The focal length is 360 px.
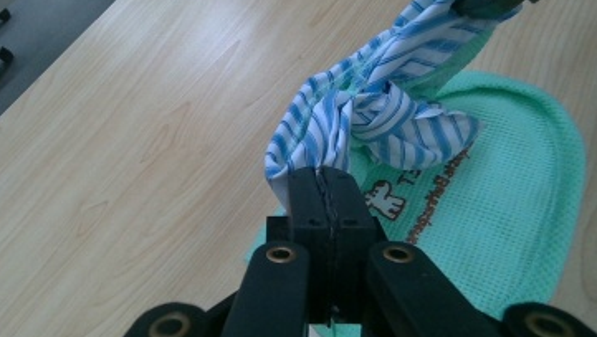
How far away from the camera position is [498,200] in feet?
0.639

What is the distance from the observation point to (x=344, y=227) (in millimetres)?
76

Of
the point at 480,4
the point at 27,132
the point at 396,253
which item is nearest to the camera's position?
the point at 396,253

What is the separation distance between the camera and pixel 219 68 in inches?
11.58

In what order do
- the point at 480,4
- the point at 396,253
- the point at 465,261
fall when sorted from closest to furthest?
the point at 396,253 → the point at 480,4 → the point at 465,261

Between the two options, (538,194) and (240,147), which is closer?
(538,194)

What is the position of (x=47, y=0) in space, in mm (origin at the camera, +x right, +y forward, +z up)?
(-1075, 1471, 718)

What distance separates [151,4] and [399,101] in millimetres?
330

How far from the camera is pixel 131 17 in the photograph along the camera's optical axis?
35.7cm

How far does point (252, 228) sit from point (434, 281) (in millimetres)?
167

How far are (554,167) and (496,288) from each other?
0.241ft

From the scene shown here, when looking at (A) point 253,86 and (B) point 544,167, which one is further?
(A) point 253,86

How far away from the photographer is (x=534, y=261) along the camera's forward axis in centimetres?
17.9

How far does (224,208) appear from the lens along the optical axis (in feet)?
0.757

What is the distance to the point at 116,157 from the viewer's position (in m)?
0.271

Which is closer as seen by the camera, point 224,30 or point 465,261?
point 465,261

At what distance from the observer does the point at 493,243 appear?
18.6 cm

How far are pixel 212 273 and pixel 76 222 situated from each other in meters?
0.118

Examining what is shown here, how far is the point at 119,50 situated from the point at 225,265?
247mm

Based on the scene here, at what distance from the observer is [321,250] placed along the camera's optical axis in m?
0.078

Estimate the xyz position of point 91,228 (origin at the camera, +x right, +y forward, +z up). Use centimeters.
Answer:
(-14.7, 24.4, -4.3)

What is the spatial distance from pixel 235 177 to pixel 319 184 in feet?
0.502

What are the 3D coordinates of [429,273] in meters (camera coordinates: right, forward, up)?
(0.023, 0.065, -0.019)
